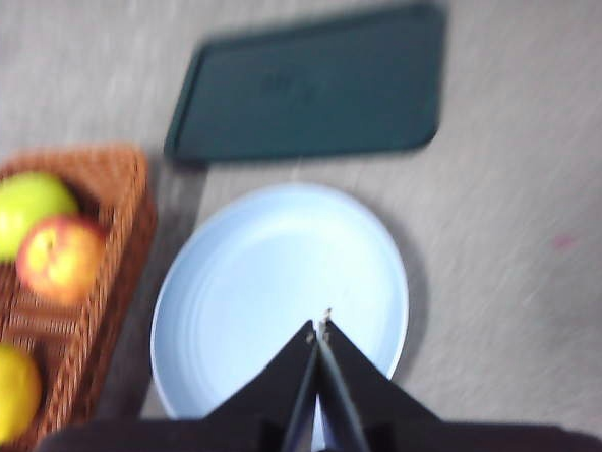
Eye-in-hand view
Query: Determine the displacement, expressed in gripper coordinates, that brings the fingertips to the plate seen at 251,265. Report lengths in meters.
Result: 0.06m left, then 0.08m down, then 0.25m forward
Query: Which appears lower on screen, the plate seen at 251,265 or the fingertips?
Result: the fingertips
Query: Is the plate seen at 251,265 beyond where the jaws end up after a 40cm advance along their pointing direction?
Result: no
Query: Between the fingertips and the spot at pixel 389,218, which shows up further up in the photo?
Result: the spot at pixel 389,218
